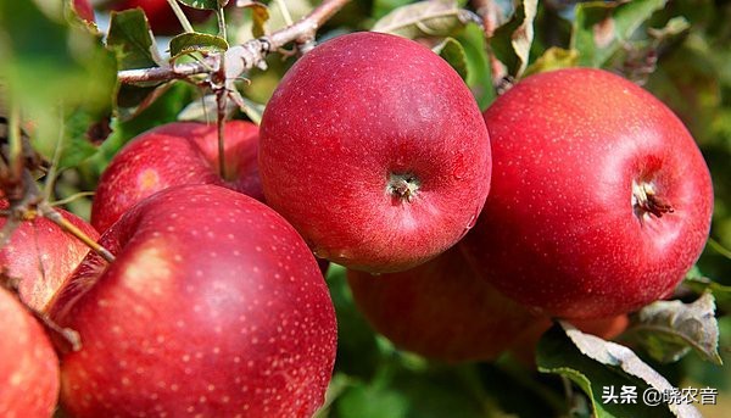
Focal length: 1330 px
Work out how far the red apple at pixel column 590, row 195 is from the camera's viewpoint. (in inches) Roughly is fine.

I'd say 17 inches.

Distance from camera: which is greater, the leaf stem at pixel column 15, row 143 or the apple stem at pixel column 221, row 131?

It's the apple stem.

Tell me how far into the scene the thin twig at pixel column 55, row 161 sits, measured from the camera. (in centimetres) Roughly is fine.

37 centimetres from the camera.

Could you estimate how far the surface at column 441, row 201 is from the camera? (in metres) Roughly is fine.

0.42 metres or so.

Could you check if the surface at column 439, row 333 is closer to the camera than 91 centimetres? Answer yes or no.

yes

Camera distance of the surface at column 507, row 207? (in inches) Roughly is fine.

18 inches or so.

